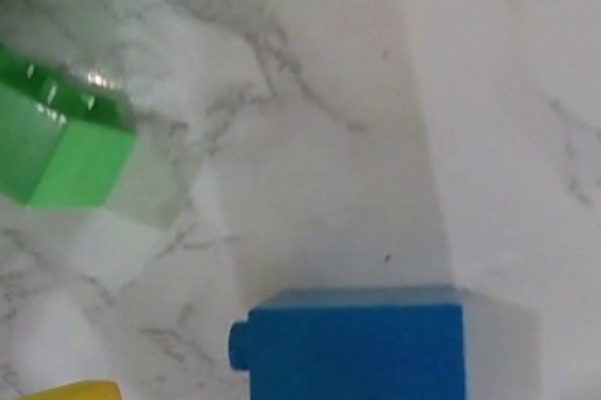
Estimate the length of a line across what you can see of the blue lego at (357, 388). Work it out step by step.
Actual size ≈ 3.8 cm
Endpoints: (251, 388), (465, 388)
Size in pixels = 465 − 251 = 214 px
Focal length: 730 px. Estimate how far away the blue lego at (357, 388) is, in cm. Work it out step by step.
Distance = focal length × actual size / size in pixels = 730 × 3.8 / 214 = 13.0 cm
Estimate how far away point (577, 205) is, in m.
0.16
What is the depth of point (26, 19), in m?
0.17
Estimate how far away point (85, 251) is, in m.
0.17
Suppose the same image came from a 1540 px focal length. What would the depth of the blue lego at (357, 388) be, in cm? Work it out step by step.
Distance = focal length × actual size / size in pixels = 1540 × 3.8 / 214 = 27.3 cm
